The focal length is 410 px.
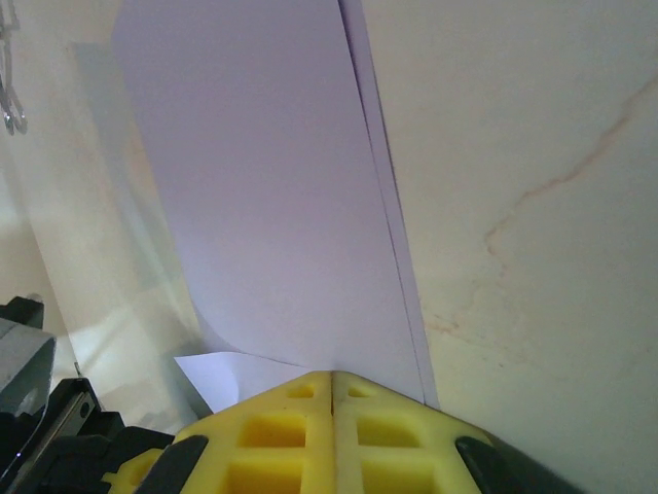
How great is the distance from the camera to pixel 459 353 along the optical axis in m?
0.065

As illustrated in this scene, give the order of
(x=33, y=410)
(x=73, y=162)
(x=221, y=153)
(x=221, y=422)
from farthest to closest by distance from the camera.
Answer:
(x=73, y=162) → (x=33, y=410) → (x=221, y=153) → (x=221, y=422)

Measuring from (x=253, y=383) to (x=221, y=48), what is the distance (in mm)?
96

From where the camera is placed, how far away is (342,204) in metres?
0.075

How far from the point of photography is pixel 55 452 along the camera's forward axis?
139 millimetres

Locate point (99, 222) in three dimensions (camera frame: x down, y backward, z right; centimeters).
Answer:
(-1.5, -24.2, -13.7)

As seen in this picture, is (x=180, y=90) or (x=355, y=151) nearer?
(x=355, y=151)

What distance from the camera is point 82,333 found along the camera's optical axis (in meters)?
0.475

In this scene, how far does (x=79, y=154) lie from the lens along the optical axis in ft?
0.767

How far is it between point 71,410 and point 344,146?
0.544 ft

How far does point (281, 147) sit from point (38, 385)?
108mm

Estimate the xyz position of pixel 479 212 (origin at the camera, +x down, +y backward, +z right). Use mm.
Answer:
(-5, -56, 21)

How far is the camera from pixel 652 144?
40 mm

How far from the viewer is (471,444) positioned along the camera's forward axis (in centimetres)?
6.2

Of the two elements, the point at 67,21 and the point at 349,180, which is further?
the point at 67,21

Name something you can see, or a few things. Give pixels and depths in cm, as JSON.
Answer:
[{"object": "paper", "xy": [267, 185], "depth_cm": 9.2}]

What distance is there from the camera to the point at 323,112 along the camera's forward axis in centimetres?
7.3

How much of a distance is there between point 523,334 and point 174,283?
14.0cm
